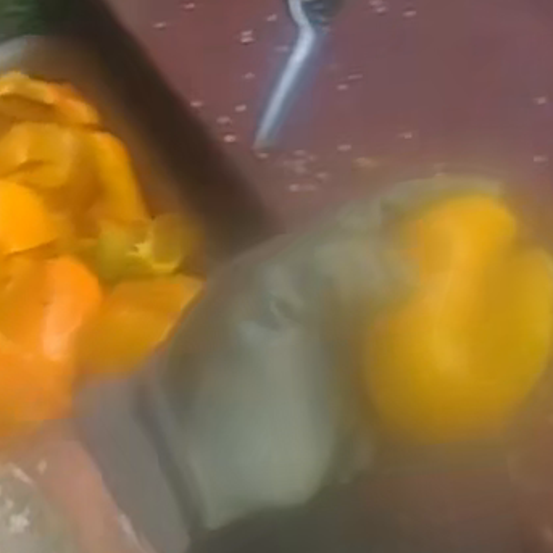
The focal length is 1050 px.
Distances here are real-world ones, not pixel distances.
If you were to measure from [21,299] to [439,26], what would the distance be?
33.8 centimetres

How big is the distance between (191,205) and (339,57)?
14.2 centimetres

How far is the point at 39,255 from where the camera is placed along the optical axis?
70.5 centimetres

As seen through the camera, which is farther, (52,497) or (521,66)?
(521,66)

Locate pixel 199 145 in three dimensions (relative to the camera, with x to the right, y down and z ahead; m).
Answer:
(-0.050, -0.084, 0.674)

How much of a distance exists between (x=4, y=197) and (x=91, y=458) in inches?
15.81

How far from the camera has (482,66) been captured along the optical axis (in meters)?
0.705

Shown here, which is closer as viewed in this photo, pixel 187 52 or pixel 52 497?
pixel 52 497

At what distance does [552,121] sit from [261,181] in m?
0.190

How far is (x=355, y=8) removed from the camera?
72.8 centimetres

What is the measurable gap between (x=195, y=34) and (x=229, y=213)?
13.5cm

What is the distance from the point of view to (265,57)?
0.703 meters

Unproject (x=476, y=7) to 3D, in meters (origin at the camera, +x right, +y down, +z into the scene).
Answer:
(0.141, -0.189, 0.734)

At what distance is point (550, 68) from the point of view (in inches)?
27.62

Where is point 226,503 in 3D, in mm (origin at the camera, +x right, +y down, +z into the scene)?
(-17, 75, 358)

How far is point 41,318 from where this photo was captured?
0.648 m

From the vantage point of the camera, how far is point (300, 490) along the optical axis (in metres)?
0.377

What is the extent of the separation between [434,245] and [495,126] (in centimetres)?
32.4

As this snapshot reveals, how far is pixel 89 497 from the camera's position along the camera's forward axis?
1.096 feet

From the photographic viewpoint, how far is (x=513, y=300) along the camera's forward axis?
365mm
